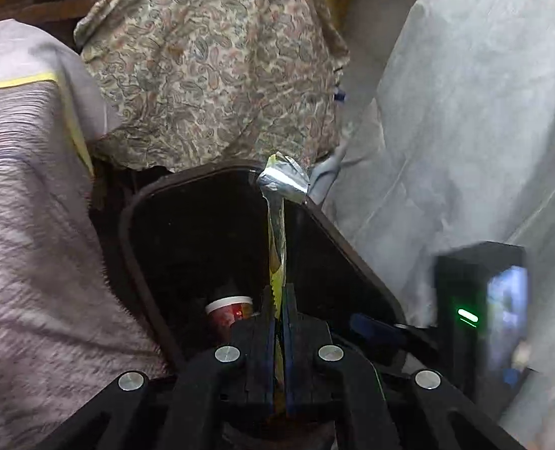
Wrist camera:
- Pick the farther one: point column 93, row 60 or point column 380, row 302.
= point column 93, row 60
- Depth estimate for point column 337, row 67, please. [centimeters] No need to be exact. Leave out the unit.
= 67
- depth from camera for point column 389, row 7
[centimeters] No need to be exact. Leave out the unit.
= 66
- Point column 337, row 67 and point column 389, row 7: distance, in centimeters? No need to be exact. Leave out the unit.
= 27
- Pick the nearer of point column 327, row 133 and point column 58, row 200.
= point column 58, row 200
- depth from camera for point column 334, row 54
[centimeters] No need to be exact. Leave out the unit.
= 64
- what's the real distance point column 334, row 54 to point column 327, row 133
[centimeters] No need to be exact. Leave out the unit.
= 20
